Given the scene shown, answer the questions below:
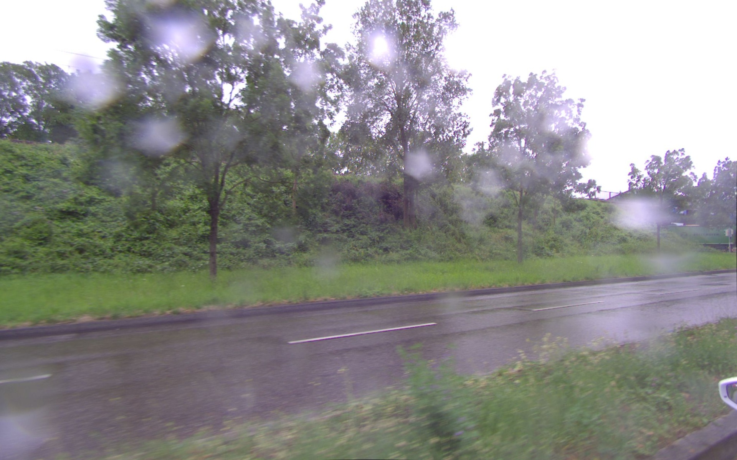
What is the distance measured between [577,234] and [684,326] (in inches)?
1020

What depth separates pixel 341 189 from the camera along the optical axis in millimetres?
24735

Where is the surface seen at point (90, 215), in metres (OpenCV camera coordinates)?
(-11.66, -0.69, 15.68)

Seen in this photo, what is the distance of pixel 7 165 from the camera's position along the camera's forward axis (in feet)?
54.6

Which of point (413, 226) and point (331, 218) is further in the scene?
point (413, 226)

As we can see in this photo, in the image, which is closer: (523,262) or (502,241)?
(523,262)

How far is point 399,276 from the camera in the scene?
12.7 m

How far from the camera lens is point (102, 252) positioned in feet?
46.0

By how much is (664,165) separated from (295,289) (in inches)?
1094

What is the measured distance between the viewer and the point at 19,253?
490 inches

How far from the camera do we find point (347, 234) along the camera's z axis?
2109 centimetres

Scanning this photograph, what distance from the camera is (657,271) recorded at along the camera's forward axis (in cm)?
1835

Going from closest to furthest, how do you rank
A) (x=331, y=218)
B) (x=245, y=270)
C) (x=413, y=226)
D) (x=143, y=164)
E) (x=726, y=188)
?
(x=143, y=164) < (x=245, y=270) < (x=331, y=218) < (x=413, y=226) < (x=726, y=188)

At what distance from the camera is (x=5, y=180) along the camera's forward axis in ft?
52.8

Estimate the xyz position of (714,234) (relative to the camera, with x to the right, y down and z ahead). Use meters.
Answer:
(45.98, 0.15, 50.62)

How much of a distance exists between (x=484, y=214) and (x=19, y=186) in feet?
86.0

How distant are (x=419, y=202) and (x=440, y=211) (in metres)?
2.66

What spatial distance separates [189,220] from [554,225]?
2710 centimetres

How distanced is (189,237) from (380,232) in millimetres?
9403

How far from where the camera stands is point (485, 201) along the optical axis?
1208 inches

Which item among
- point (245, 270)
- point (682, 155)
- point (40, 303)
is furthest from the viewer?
point (682, 155)

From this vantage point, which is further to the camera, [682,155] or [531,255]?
[682,155]

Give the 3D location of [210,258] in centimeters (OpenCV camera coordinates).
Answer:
(-524, 82, 1233)
